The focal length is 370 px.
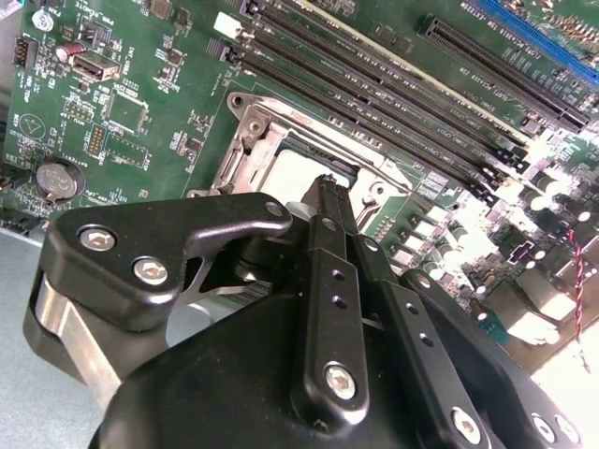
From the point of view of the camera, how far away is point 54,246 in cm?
6.9

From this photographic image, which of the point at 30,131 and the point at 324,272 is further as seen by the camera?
the point at 30,131

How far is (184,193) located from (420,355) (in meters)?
0.152

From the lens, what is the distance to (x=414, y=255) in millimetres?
214

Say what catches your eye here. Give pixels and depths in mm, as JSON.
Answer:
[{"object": "cpu", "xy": [298, 170], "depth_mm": 181}]

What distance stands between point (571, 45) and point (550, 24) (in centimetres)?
1.7

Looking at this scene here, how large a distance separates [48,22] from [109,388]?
0.539 ft

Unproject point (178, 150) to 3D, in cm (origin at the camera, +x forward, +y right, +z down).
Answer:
(18.6, -6.0, -3.6)

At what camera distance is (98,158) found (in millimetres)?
188

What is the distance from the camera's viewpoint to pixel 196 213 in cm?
9.7

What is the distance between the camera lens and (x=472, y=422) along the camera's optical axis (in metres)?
0.067

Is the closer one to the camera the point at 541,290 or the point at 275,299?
the point at 275,299

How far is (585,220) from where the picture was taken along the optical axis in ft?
0.624

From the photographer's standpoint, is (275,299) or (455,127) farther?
(455,127)

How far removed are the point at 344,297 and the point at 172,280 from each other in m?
0.040

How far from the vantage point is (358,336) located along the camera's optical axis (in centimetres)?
7.8

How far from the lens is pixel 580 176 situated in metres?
0.191

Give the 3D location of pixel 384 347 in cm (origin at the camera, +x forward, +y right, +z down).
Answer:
(8.8, 2.0, 3.0)
